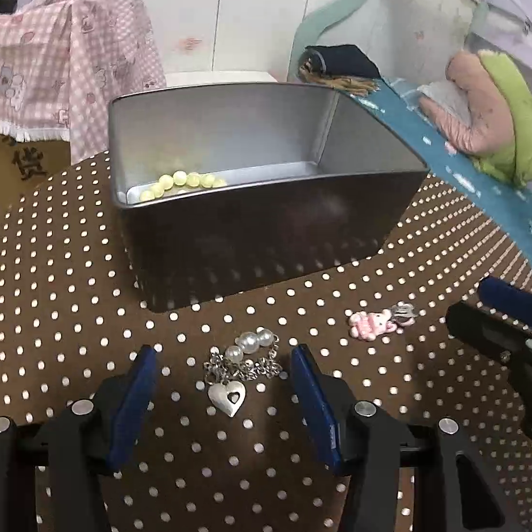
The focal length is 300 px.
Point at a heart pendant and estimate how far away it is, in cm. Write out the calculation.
Location: (220, 397)
Endpoints: (214, 383), (241, 404)
Span in pixels = √((241 − 214)² + (404 − 383)²) = 34 px
Real span ≈ 1.4 cm
Distance = focal length × real span ÷ span in pixels = 300 × 1.4 ÷ 34 = 12.4 cm
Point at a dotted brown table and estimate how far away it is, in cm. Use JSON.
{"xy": [33, 291], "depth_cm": 13.9}
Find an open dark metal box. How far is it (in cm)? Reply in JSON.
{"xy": [264, 223], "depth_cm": 10.9}
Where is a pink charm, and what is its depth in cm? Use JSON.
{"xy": [377, 324], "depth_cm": 13.5}
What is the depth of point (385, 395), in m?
0.122
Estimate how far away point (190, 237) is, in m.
0.102
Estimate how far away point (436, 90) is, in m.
0.939
